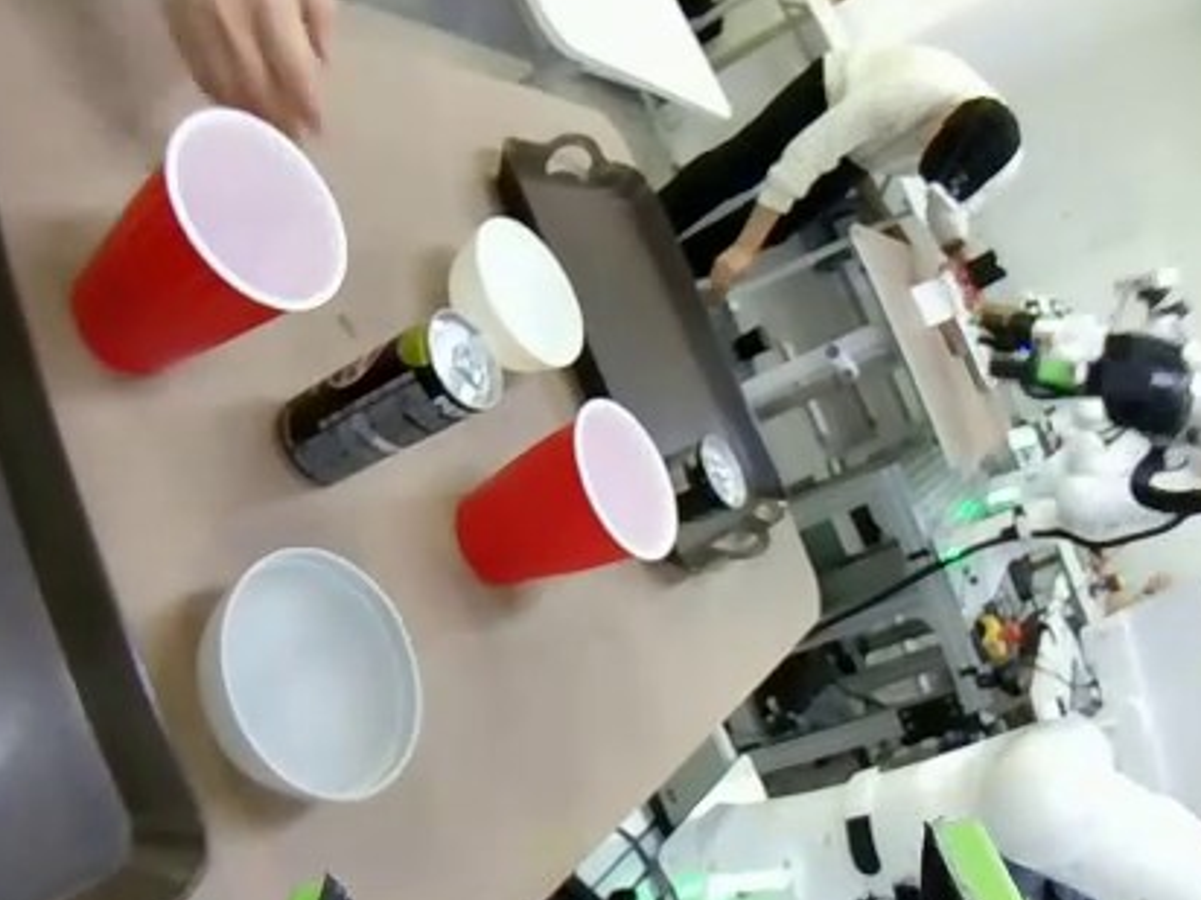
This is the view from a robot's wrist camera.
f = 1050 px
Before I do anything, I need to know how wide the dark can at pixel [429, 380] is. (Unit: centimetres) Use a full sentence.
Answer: The estimated width of the dark can at pixel [429, 380] is 4.7 centimetres.
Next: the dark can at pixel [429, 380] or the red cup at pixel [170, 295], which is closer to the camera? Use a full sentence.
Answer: Of the dark can at pixel [429, 380] and the red cup at pixel [170, 295], the camera is closer to the red cup.
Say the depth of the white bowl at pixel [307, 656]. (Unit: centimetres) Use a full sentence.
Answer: The white bowl at pixel [307, 656] appears at a camera distance of 47.8 centimetres.
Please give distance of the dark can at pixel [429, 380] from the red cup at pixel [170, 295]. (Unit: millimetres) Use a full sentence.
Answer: distance from the dark can at pixel [429, 380] to the red cup at pixel [170, 295] is roughly 129 millimetres
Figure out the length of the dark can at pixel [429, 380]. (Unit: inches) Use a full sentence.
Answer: The longest visible dimension of the dark can at pixel [429, 380] is 4.5 inches.
